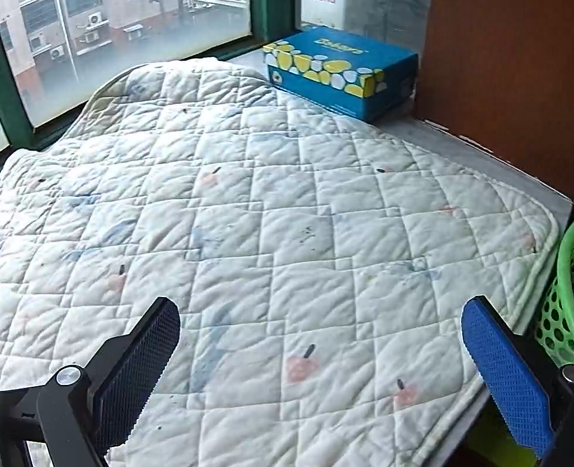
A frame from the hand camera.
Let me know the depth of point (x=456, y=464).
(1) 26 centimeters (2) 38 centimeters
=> (2) 38 centimeters
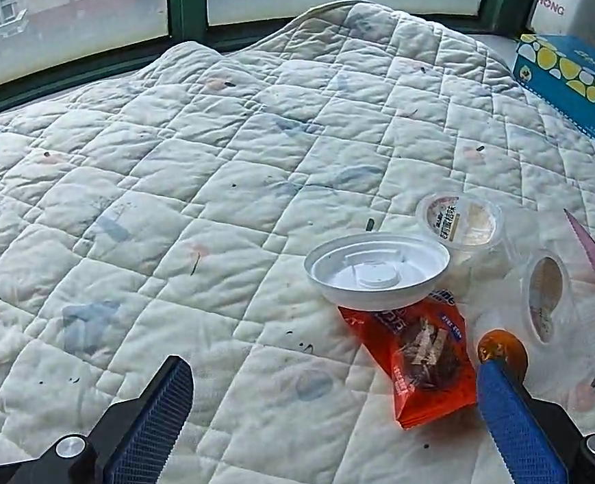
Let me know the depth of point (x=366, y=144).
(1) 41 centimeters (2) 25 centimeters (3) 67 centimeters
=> (1) 41 centimeters
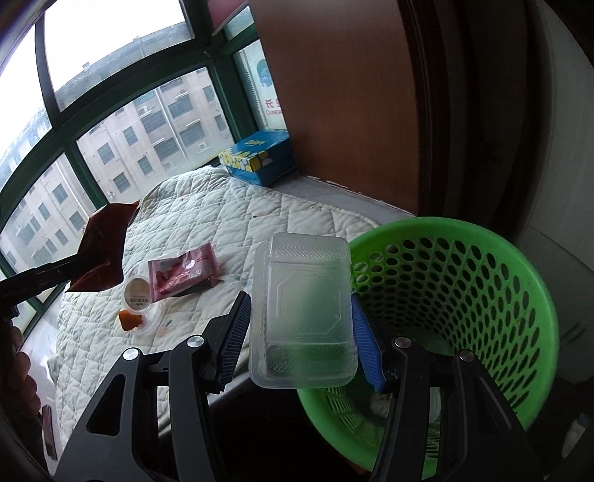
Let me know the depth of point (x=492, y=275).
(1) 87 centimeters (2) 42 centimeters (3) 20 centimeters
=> (3) 20 centimeters
